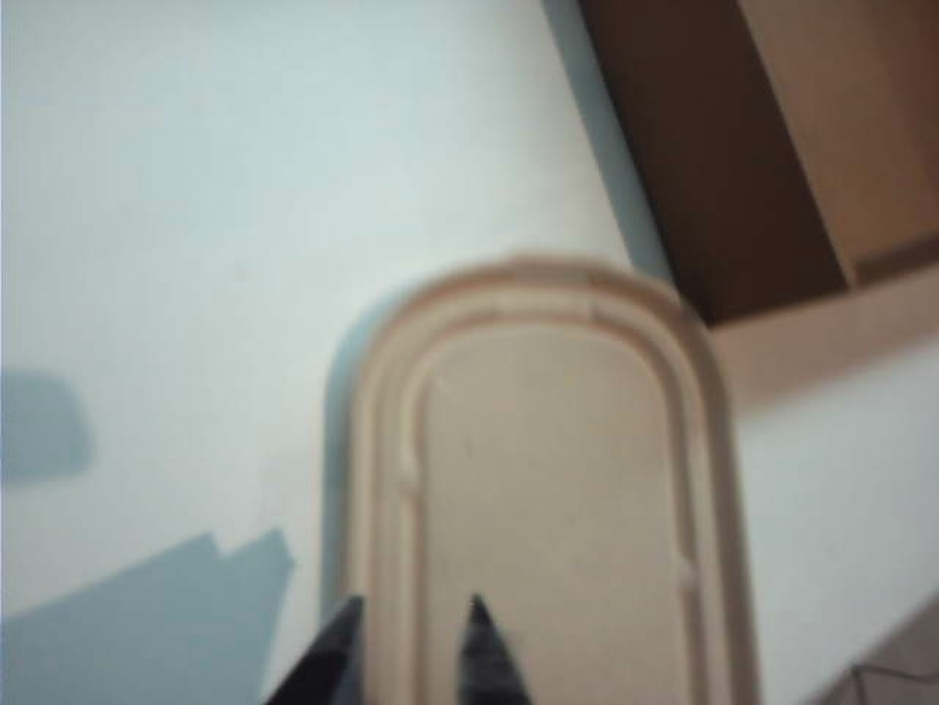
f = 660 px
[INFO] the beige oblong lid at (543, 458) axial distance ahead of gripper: 97mm
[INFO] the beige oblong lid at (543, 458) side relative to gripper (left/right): right
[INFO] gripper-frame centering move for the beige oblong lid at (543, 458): right: 27mm and down: 47mm
